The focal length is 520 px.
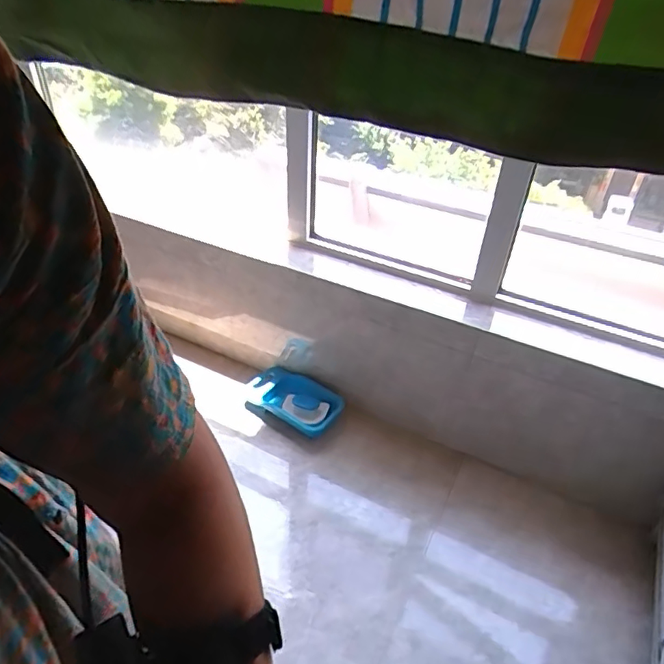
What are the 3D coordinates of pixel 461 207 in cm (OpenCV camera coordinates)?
(38.4, -37.1, 155.9)

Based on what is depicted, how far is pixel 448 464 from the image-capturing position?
5.065 ft

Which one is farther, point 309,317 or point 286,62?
point 309,317

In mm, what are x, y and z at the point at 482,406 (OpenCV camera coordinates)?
(426, 211, 1480)

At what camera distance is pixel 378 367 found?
5.274ft

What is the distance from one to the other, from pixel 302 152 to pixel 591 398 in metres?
1.02

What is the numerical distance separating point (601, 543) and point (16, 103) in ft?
5.09

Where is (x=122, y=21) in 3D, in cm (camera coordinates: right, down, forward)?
(-12.9, -19.1, 32.3)

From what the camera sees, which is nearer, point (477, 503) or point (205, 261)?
point (477, 503)

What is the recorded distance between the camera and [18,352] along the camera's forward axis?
0.21m

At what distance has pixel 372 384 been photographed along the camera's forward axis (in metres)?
1.64

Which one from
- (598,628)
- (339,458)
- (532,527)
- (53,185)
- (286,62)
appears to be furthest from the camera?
(339,458)

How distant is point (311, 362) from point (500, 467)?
67.1cm

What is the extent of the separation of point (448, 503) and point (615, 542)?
429mm

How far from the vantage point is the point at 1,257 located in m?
0.18

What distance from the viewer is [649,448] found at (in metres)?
1.29

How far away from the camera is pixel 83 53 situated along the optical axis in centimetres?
35.5

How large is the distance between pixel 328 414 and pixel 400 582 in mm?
504

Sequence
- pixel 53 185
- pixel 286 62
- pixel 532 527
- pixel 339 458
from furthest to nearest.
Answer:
pixel 339 458 → pixel 532 527 → pixel 286 62 → pixel 53 185

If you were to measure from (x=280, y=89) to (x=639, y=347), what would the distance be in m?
1.30

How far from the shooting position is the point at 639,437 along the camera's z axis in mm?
1289

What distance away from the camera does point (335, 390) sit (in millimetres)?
1699

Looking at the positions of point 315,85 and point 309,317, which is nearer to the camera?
point 315,85
